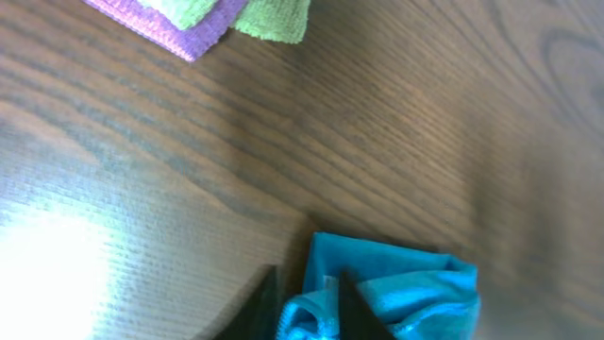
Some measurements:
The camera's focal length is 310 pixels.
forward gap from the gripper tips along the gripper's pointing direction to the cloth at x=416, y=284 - 8 cm
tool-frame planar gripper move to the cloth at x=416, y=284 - right: 8 cm / down: 9 cm
